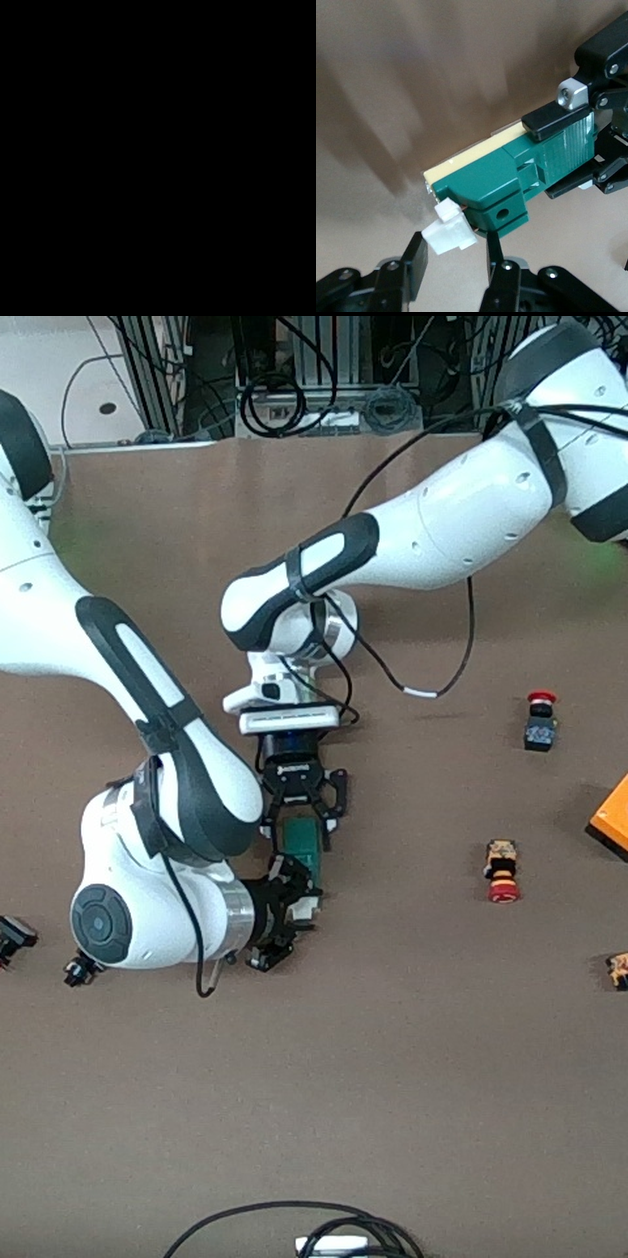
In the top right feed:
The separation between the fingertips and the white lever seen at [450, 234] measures 0.9 in.
